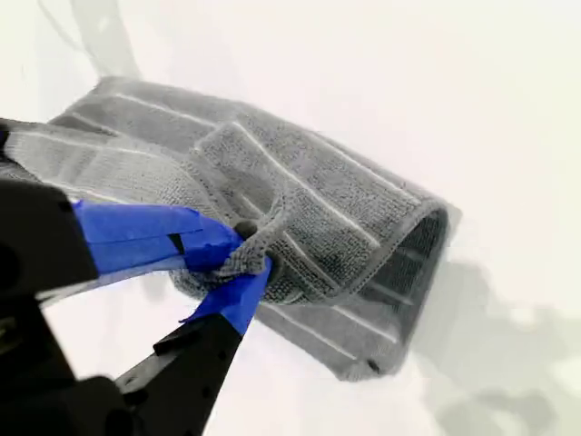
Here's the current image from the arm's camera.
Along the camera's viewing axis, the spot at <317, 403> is 25.5 cm out.
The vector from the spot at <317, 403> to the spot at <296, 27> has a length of 22.6 cm.
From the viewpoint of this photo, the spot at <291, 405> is 26.7 cm away.
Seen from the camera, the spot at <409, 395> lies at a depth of 22.5 cm.
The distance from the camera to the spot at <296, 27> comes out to 23.7 cm.
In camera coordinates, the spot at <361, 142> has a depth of 22.6 cm.
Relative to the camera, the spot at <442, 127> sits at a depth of 19.9 cm.
